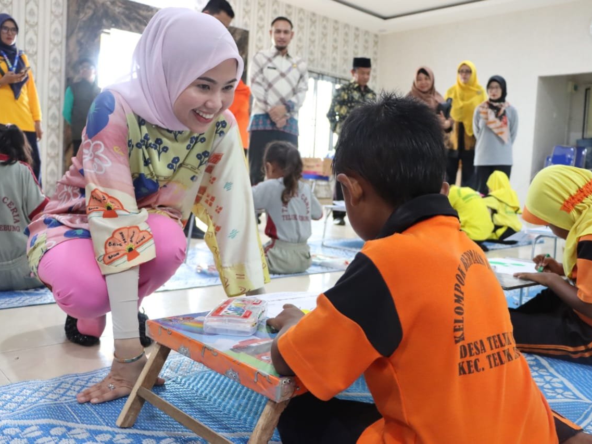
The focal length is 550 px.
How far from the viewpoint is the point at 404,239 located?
79 centimetres

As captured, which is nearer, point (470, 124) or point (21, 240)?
point (21, 240)

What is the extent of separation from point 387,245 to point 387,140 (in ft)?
0.59

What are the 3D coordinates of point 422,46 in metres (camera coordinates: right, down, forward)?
(2.09, -2.90, 9.18)

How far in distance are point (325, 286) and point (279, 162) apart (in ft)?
2.41

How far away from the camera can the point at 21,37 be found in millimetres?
5782

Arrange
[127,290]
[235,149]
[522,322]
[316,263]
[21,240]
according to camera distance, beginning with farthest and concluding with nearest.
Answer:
[316,263], [21,240], [522,322], [235,149], [127,290]

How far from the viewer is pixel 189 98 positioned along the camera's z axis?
4.45 ft

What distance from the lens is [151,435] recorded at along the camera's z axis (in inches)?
48.2

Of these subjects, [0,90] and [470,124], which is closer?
[0,90]

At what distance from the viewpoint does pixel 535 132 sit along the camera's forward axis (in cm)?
796

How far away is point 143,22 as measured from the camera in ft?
20.9

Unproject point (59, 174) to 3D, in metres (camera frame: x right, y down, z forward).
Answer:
(-2.66, -0.53, 6.23)

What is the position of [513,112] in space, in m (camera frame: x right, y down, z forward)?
(2.06, -1.03, 5.24)

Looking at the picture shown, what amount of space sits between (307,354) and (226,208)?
2.64 feet

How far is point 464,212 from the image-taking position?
4.13 m

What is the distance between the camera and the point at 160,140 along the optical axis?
1451mm

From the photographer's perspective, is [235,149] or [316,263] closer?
[235,149]

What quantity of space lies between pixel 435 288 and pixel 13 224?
2180 mm

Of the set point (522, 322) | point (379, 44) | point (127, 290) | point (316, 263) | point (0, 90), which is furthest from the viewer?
point (379, 44)

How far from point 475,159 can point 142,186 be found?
172 inches

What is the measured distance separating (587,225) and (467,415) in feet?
3.91

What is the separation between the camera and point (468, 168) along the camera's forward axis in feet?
18.8
